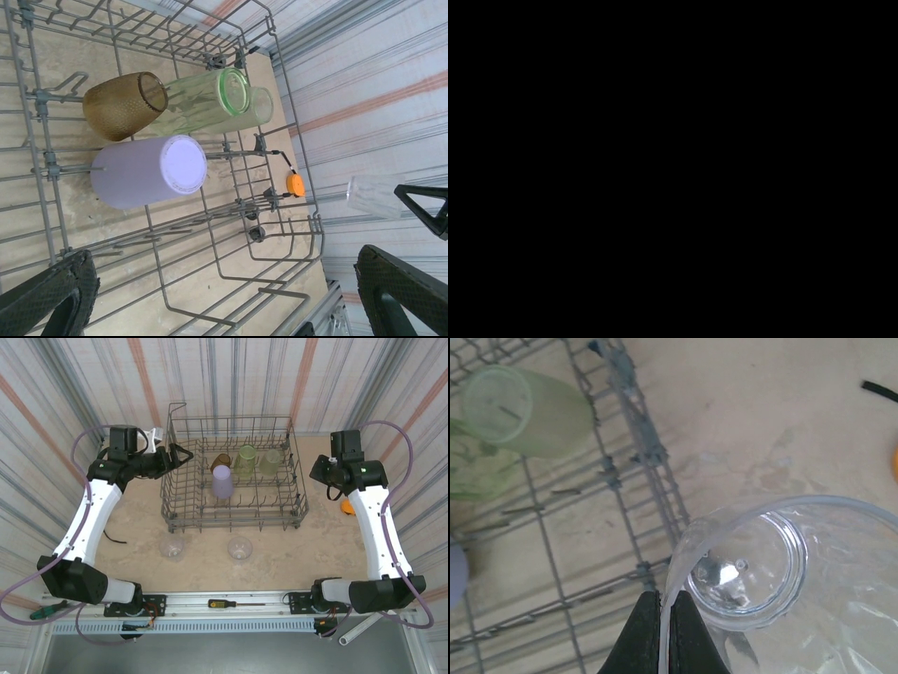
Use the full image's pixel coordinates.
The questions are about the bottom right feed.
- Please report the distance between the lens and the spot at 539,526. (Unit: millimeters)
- 420 mm
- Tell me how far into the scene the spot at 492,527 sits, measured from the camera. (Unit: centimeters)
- 42.9 cm
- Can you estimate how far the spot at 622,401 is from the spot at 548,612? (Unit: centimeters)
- 26.2 cm
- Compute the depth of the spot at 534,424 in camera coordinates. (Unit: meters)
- 0.276 m
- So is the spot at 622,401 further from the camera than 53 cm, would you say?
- no
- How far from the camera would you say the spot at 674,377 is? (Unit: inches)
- 16.0 in
